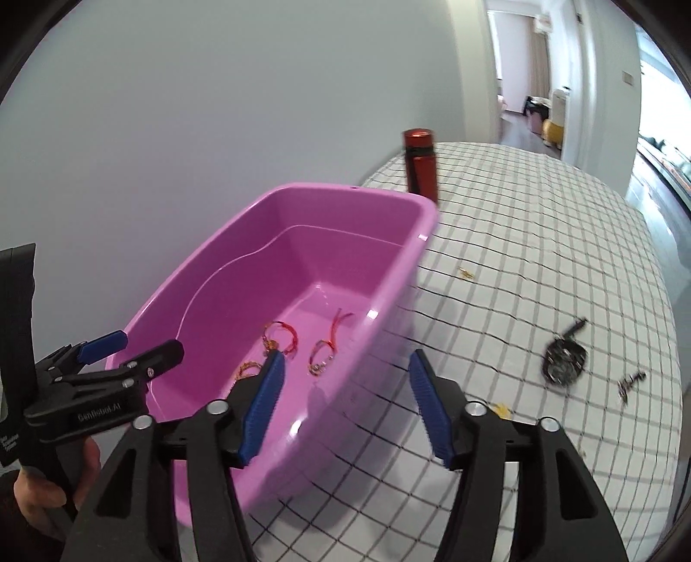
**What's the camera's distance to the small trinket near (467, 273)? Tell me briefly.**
42.1 cm or so.

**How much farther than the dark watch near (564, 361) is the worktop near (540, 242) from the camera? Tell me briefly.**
19.1 cm farther.

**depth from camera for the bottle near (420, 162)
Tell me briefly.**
46.4 cm, roughly.

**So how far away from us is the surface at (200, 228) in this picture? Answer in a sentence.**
It's roughly 37.4 cm from the lens.

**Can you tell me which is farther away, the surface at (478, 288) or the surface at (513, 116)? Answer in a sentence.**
My answer is the surface at (513, 116).

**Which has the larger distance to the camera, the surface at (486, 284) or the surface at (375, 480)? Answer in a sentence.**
That would be the surface at (486, 284).

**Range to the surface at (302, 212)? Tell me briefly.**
36.8 cm, roughly.

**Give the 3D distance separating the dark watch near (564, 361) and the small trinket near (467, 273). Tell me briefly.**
Around 22.7 cm.

